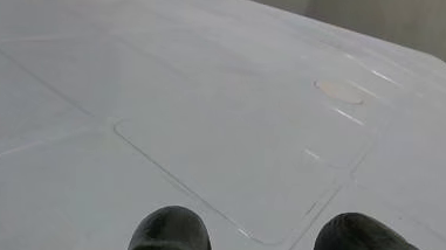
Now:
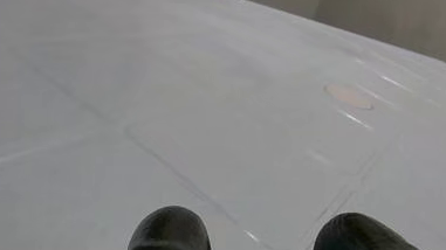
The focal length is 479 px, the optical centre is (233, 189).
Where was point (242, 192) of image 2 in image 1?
[231, 187]
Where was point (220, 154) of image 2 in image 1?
[209, 150]
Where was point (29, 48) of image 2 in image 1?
[16, 47]
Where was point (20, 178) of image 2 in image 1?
[7, 176]
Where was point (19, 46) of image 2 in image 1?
[6, 45]
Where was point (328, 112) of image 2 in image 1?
[317, 107]
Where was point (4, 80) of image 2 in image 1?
out of view
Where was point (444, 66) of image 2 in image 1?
[434, 60]
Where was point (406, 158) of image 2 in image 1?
[396, 151]
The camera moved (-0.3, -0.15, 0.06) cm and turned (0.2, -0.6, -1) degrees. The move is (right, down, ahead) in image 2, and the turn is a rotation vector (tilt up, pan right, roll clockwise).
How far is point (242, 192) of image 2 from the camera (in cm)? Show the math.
Match in image 1: (231, 187)
Lens distortion: small
Corrected for the turn = (231, 187) rotated by (-0.2, 0.6, 1) degrees = (236, 189)
Disparity in x = 236 - 242 = -6 px, too small to triangulate
Estimated depth ~ 23.0 cm
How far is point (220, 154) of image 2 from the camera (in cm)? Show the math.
Match in image 1: (209, 150)
Lens distortion: small
Corrected for the turn = (209, 150) rotated by (-0.2, 0.6, 1) degrees = (215, 151)
Disparity in x = 215 - 220 = -5 px, too small to triangulate
Estimated depth ~ 25.6 cm
